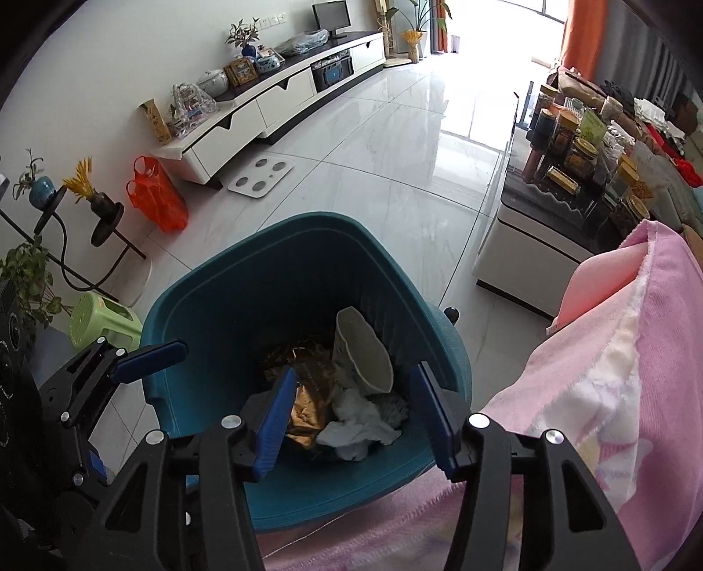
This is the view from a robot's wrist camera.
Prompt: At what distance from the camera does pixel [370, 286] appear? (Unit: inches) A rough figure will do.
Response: about 8 inches

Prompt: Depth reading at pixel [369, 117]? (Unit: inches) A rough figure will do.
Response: about 55 inches

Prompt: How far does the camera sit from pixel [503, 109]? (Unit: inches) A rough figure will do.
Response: about 56 inches

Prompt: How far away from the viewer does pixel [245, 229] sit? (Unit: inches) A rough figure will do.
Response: about 43 inches

